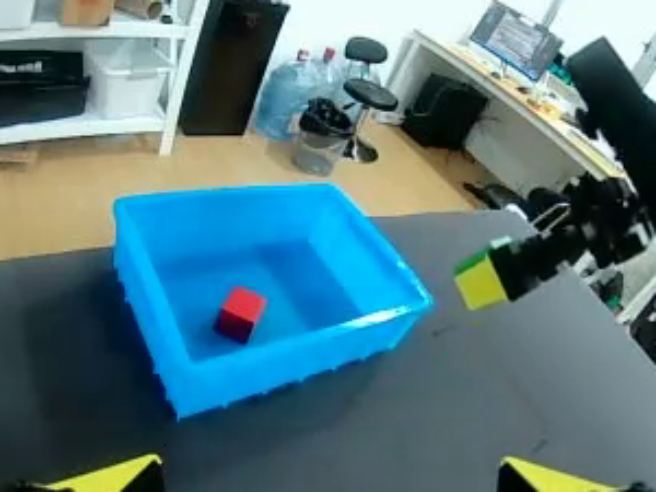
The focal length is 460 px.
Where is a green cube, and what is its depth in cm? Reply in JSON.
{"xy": [484, 278], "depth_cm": 21.8}
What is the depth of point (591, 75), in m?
0.163
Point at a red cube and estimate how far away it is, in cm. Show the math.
Pixel: (239, 313)
Edge pixels: (227, 338), (251, 291)
Size in the image = sqrt((251 - 227)^2 + (338 - 291)^2) = 53 px
Actual size: about 4.2 cm
Distance = focal length * actual size / size in the image = 460 * 4.2 / 53 = 36.5 cm
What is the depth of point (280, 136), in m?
2.177
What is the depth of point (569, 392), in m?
0.494
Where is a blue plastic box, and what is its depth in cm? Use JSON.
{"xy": [265, 379], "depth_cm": 32.5}
